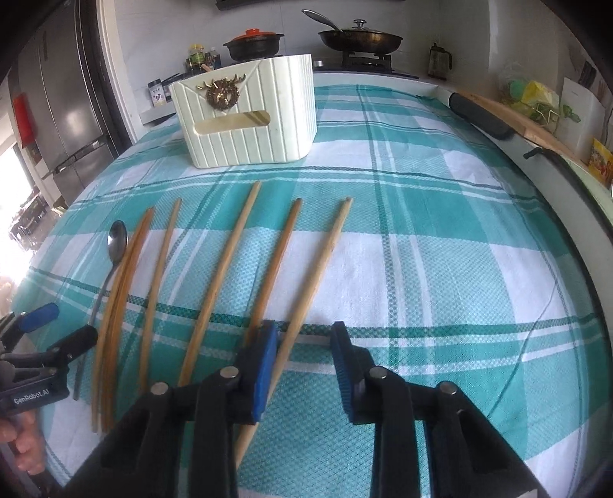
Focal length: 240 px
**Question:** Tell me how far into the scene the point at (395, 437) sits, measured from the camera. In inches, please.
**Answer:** 1.9 in

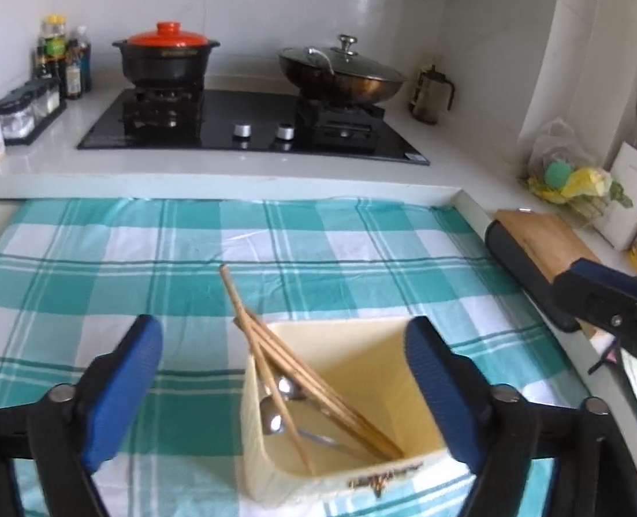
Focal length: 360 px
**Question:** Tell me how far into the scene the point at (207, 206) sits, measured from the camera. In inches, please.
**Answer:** 22.5 in

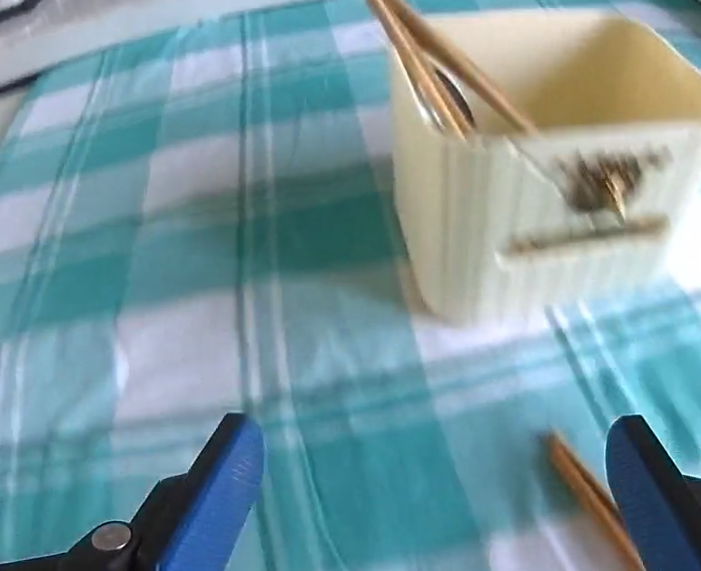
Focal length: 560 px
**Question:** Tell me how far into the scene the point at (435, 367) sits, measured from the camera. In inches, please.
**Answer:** 11.5 in

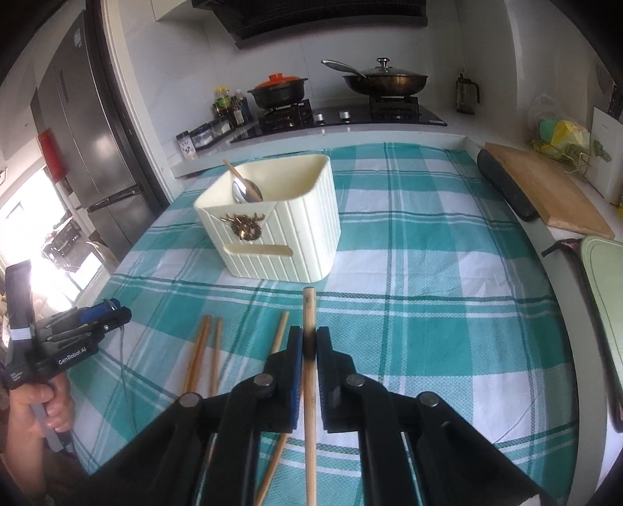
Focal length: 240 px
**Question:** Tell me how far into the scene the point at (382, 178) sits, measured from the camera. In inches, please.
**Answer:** 18.5 in

